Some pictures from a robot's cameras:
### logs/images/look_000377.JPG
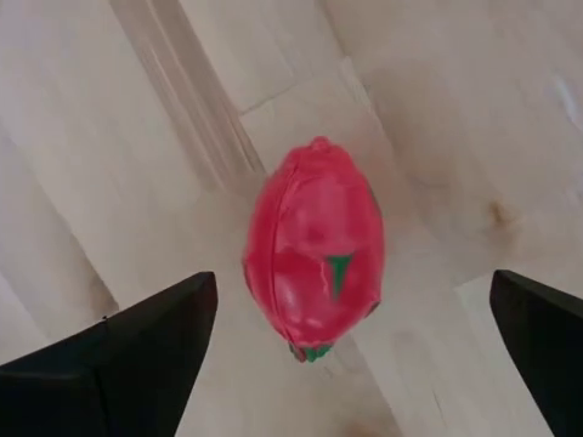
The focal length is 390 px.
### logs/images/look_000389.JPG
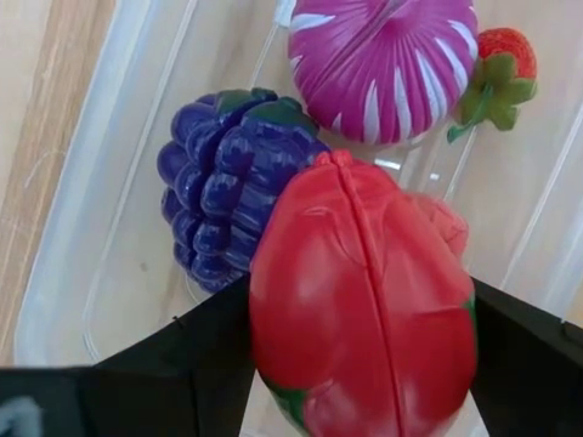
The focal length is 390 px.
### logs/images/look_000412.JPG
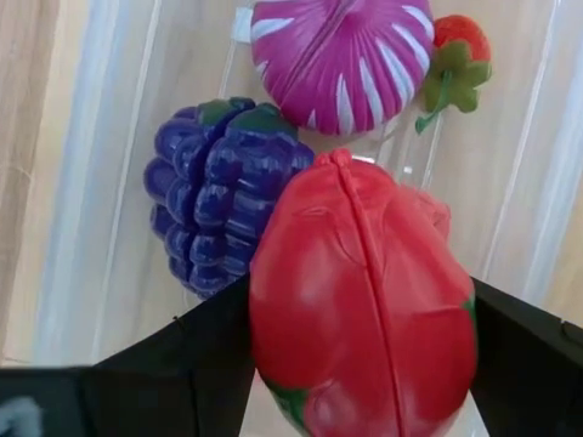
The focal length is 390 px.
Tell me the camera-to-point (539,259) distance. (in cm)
~14.8 centimeters.
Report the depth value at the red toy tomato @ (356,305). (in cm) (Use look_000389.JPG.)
~7.0 centimeters.
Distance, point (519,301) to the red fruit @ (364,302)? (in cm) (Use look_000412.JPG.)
~3.7 centimeters.
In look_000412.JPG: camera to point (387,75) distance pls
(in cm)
~10.4 centimeters.
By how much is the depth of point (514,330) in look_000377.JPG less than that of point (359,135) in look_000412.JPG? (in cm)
5.3 centimeters.
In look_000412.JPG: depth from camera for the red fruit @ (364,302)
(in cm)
~7.0 centimeters.
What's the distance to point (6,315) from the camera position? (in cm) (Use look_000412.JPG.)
~15.4 centimeters.
